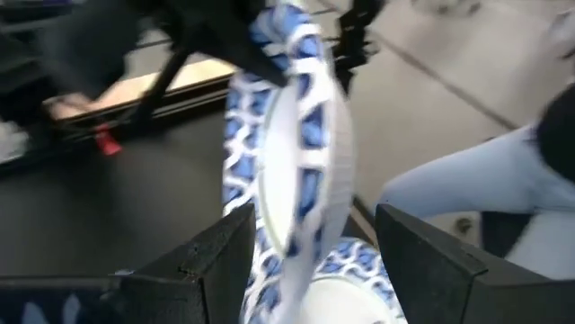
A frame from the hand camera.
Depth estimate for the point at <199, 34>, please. That's 18.0 centimetres.
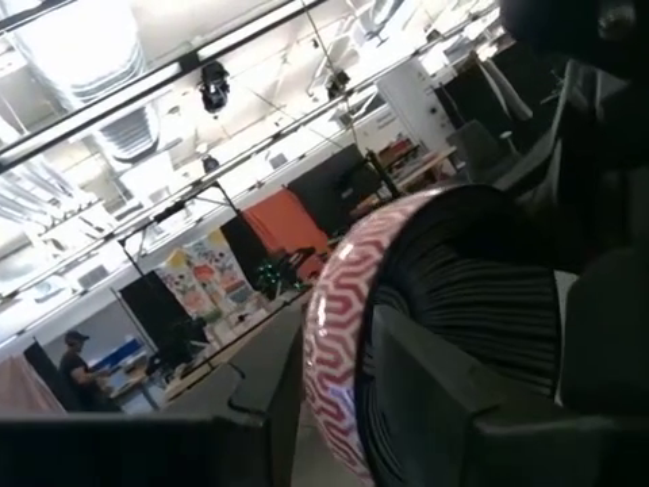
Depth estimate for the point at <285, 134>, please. That's 529.5 centimetres.
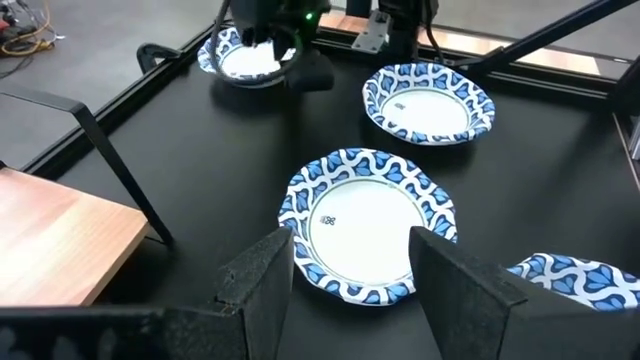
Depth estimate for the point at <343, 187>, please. That's 39.8 centimetres.
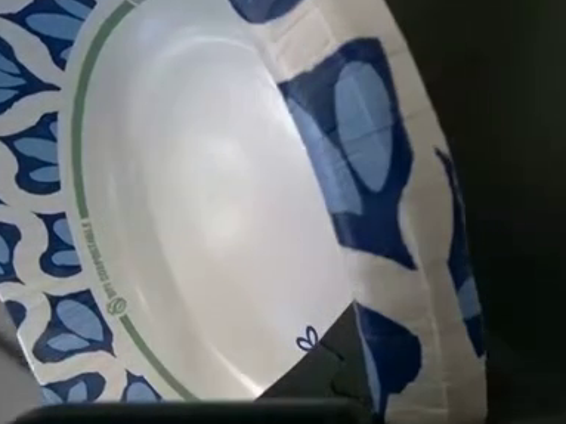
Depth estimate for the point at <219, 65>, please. That's 15.8 centimetres.
